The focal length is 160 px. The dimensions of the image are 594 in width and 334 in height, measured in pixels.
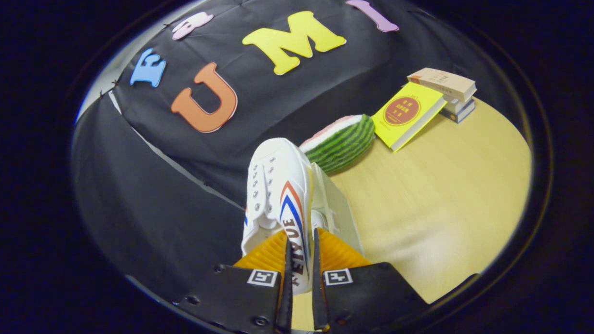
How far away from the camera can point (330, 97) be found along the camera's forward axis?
2.006 ft

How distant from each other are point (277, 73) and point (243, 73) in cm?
14.9

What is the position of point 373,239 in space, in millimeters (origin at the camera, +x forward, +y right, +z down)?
(281, 167, 181)

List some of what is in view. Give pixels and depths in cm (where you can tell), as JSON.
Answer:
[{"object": "watermelon slice", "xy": [342, 142], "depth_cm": 41.7}, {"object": "table", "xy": [445, 207]}]

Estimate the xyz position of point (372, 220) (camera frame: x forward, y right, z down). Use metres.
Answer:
(0.317, 0.175, 0.140)

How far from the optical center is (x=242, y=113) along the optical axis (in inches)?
25.39

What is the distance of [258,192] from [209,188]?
90.8 centimetres

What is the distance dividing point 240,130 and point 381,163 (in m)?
0.611

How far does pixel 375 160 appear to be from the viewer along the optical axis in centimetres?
44.0

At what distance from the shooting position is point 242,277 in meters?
0.059

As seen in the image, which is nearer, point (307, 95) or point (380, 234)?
point (380, 234)

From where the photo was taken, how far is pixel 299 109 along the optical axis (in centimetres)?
64.7

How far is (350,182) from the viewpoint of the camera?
0.440m

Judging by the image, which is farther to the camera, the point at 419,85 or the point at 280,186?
the point at 419,85

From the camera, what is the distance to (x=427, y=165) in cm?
30.8

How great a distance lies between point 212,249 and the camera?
2.126 ft

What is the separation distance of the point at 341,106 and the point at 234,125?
1.635 feet

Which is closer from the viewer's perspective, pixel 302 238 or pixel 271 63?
pixel 302 238
